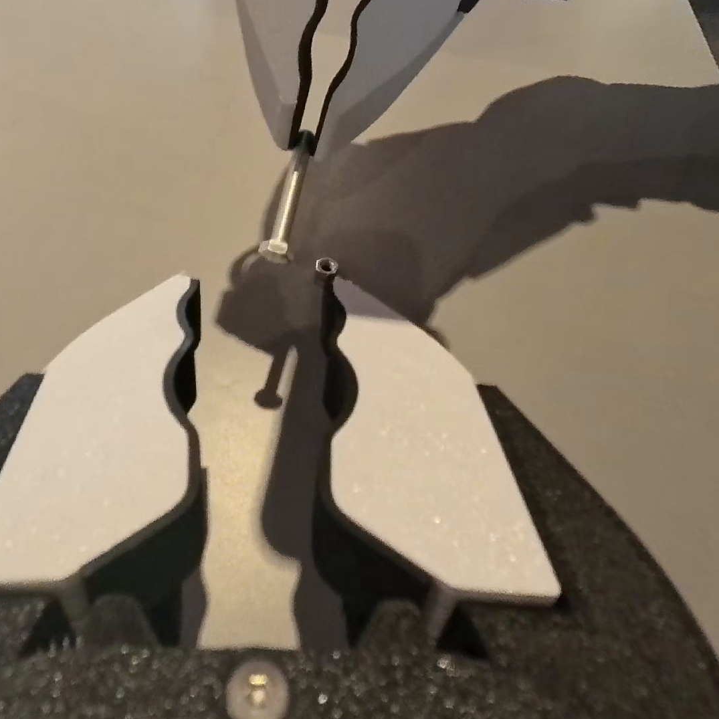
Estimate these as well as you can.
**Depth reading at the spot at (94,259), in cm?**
23.0 centimeters.

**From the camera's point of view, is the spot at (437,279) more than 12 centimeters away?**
Yes.

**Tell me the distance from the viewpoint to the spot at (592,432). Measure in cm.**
23.7 centimeters.

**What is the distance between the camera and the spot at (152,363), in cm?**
9.1 centimeters.

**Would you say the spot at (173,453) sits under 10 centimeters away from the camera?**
Yes.

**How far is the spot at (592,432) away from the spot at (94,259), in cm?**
22.6 centimeters.

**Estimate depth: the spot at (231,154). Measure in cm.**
27.9 centimeters.

